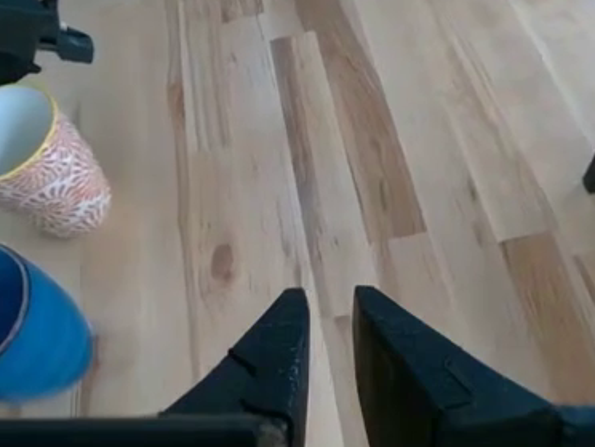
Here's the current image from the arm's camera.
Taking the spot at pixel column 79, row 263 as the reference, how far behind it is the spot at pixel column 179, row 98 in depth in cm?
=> 6.8 centimeters
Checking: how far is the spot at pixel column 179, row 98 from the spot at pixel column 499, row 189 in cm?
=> 28.8 centimeters
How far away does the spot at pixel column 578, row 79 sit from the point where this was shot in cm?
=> 42.3 centimeters
